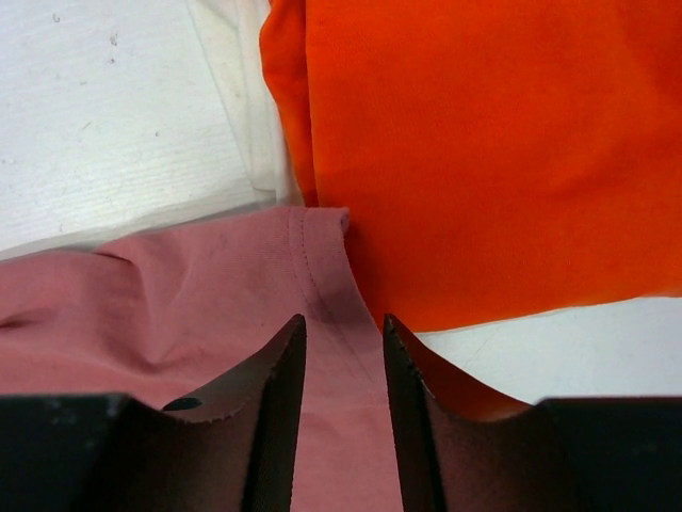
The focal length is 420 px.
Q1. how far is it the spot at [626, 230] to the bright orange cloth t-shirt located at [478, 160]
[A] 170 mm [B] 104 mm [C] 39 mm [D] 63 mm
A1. [D] 63 mm

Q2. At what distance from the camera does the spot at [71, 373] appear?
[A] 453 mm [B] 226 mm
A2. [B] 226 mm

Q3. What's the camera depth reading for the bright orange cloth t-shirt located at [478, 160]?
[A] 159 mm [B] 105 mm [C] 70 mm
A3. [A] 159 mm

